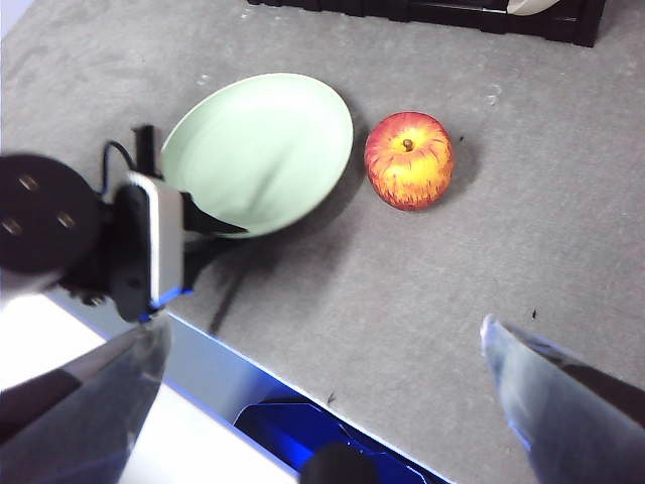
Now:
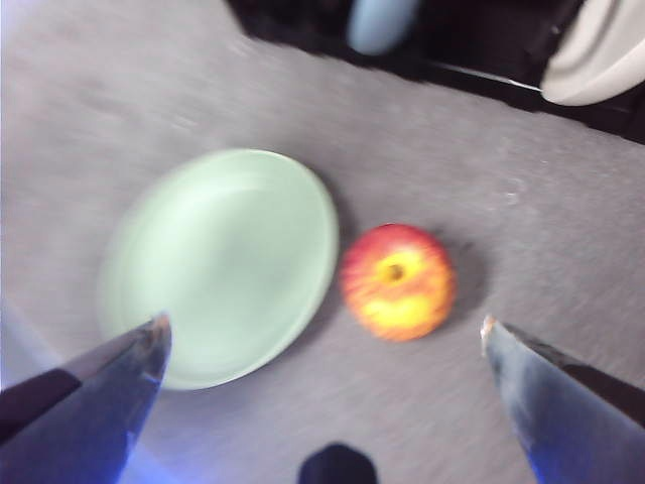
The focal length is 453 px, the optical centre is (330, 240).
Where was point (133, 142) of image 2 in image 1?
[157, 98]
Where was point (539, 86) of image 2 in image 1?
[505, 9]
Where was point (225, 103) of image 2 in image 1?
[237, 57]
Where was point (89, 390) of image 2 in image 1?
on the gripper
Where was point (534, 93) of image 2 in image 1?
[501, 14]
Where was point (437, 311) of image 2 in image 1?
[443, 171]
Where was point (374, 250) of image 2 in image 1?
[389, 131]
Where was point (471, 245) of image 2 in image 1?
[463, 137]
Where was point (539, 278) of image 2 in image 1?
[519, 153]
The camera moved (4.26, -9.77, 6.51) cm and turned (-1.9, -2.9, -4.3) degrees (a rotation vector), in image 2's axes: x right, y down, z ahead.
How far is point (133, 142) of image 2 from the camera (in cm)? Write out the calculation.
Same point in image 1: (157, 98)
Lens distortion: small
With the camera's turn undone = (157, 98) rotated by (1.9, 2.9, 4.3) degrees = (193, 72)
Parallax in y = 72 − 142 = -70 px
Pixels from centre = 72 − 240 = -168 px
Depth = (focal length × move down − pixels from centre × move ahead) ÷ parallax = (453 × (-9.77) − (-168) × 6.51) ÷ (-70) = (-4425.81 − (-1093.68)) ÷ (-70) = -3332.13 ÷ (-70) = 47.6 cm
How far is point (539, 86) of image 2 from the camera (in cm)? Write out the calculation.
Same point in image 1: (505, 9)
Lens distortion: small
With the camera's turn undone = (505, 9) rotated by (1.9, 2.9, 4.3) degrees = (554, 0)
Parallax in y = 0 − 86 = -86 px
Pixels from centre = 0 − 240 = -240 px
Depth = (focal length × move down − pixels from centre × move ahead) ÷ parallax = (453 × (-9.77) − (-240) × 6.51) ÷ (-86) = (-4425.81 − (-1562.4)) ÷ (-86) = -2863.41 ÷ (-86) = 33.3 cm
